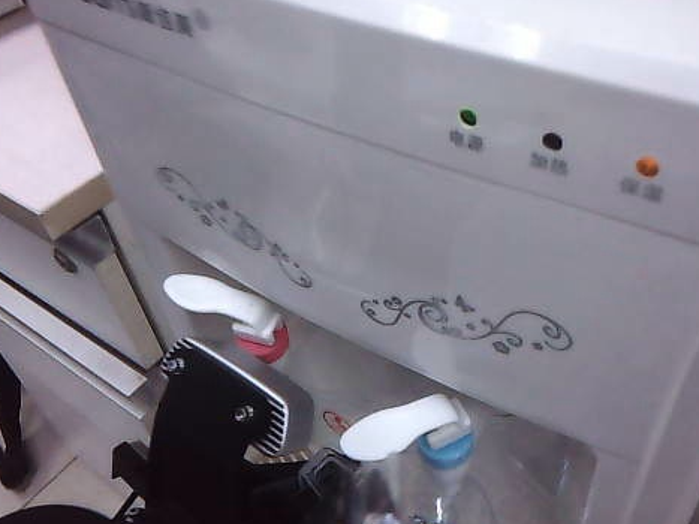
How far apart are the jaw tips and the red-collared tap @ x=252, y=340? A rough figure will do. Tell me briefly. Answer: About 0.25 m straight-line.
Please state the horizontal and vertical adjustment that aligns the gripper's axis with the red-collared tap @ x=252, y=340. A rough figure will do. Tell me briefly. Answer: Go 0.07 m left and 0.15 m down.
